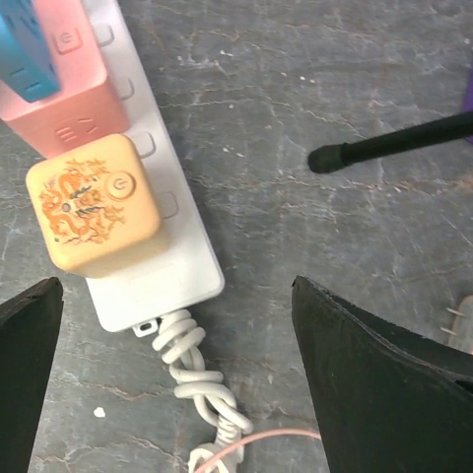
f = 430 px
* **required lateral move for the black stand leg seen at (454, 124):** Right
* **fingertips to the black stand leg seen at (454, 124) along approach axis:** 10 centimeters
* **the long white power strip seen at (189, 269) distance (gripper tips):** 10 centimeters
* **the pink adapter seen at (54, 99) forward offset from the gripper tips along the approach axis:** 10 centimeters
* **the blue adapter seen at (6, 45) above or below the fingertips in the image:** Above
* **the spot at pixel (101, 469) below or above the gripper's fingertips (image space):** Below
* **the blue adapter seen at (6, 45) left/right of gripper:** Left
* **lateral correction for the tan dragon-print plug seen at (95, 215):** Left
